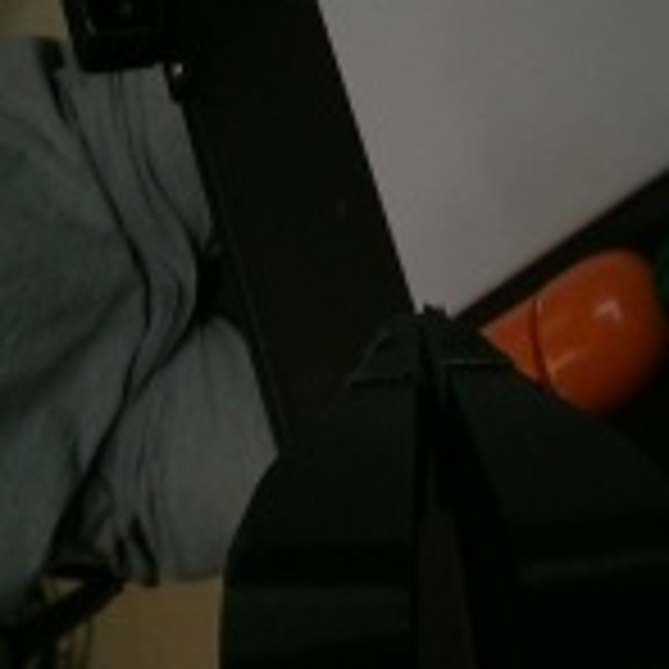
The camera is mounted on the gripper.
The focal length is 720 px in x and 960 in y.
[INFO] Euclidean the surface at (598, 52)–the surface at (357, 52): 10.7 cm
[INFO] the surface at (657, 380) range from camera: 22.5 cm
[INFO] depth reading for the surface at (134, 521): 69.4 cm
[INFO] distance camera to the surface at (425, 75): 27.4 cm
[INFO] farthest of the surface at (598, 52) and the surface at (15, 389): the surface at (15, 389)
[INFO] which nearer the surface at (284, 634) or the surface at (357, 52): the surface at (284, 634)
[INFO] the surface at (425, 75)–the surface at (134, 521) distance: 51.8 cm
